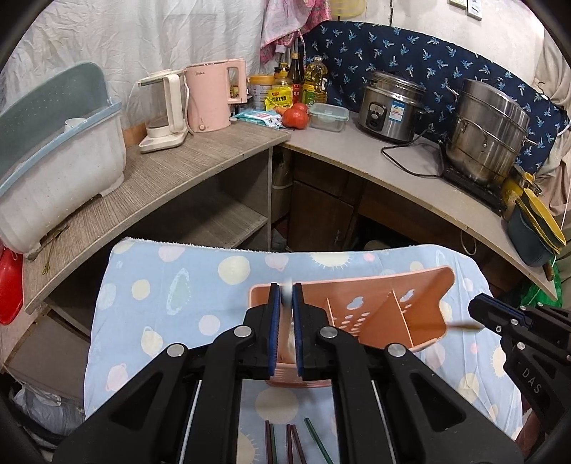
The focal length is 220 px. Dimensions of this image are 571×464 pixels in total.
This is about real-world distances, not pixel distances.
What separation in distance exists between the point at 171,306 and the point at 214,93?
0.58m

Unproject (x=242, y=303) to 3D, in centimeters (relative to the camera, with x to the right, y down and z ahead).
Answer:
(-6.0, 9.7, 28.7)

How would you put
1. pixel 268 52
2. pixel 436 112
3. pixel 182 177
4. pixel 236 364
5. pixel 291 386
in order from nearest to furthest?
1. pixel 236 364
2. pixel 291 386
3. pixel 182 177
4. pixel 436 112
5. pixel 268 52

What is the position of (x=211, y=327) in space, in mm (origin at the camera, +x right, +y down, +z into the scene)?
(-99, 127, 260)

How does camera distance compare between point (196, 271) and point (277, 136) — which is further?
point (277, 136)

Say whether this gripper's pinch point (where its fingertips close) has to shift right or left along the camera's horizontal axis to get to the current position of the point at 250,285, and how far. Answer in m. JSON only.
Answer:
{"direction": "left", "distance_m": 0.050}

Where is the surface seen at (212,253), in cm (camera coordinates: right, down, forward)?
(-11.5, 3.3, 32.7)

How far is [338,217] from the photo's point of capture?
2.687 feet

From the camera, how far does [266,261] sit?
1.050ft

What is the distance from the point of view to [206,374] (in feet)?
0.18

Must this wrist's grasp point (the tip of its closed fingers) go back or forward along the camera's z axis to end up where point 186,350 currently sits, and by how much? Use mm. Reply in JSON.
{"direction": "back", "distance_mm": 66}

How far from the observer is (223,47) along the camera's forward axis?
0.62 m

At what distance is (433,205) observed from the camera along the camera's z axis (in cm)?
45.1

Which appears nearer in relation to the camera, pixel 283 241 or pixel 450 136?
pixel 450 136

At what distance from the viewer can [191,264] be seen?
31.1 centimetres

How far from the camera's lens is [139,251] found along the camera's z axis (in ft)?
1.03

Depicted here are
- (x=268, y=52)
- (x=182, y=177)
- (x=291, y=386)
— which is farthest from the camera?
(x=268, y=52)

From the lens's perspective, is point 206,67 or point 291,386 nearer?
point 291,386

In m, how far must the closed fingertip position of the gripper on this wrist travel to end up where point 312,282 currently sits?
0.03

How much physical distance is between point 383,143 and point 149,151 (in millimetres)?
777

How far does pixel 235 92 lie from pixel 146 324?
67.9 cm

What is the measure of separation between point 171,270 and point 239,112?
665 millimetres

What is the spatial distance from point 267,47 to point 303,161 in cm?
63.0

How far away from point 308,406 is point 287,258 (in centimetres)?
20.9

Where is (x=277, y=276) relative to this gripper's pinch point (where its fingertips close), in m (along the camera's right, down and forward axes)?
(-0.012, 0.028, 0.175)

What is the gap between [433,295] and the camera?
18.2 centimetres

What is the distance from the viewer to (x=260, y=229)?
0.88 metres
